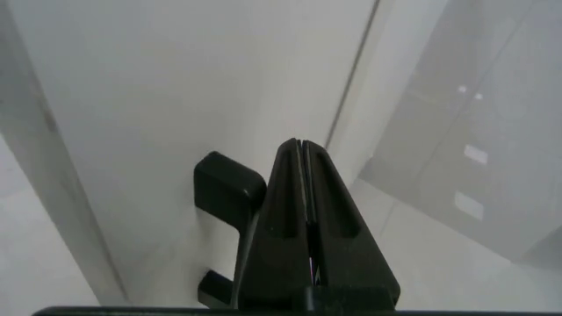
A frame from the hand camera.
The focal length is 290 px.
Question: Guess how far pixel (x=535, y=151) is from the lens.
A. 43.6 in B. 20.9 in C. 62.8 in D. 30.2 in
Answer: D

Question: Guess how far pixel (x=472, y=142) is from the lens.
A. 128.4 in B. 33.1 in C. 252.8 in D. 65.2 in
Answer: B

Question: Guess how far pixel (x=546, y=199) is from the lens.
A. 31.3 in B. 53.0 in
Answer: A

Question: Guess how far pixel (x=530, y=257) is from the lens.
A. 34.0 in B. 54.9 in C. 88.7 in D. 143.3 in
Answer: A

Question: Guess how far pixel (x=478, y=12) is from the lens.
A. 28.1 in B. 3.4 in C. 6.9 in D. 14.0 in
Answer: A

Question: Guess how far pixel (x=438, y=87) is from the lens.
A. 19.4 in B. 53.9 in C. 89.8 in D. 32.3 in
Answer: D

